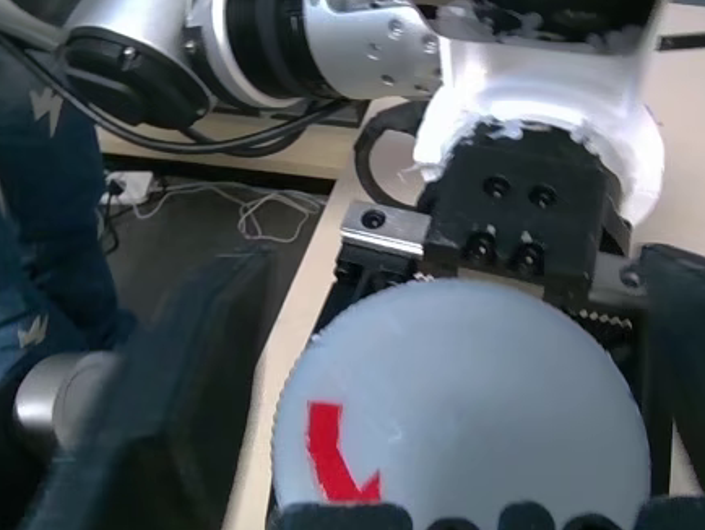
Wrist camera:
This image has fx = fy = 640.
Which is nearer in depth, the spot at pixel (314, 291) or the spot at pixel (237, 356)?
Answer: spot at pixel (237, 356)
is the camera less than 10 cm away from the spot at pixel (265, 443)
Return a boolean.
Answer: false
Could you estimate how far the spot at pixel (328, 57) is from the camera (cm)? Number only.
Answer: 27.1
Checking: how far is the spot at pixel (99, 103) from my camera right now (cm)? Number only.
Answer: 32.1
